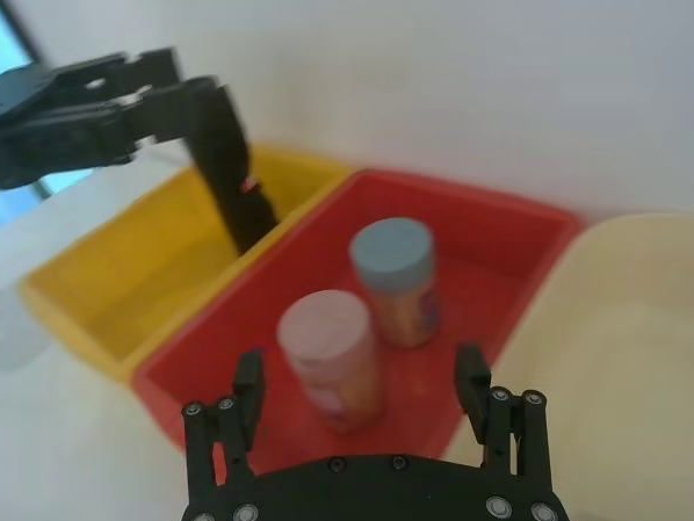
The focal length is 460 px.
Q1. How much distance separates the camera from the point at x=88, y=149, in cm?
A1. The point at x=88, y=149 sits about 16.4 centimeters away.

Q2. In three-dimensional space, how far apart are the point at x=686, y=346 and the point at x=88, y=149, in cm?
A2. Approximately 34.2 centimeters.

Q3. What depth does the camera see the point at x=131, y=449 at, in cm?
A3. Its depth is about 31.5 centimeters.

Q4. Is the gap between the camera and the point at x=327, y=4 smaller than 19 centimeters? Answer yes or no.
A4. no

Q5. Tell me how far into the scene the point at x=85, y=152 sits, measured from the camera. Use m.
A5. Roughly 0.164 meters from the viewpoint.

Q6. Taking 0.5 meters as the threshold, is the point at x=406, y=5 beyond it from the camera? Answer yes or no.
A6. no

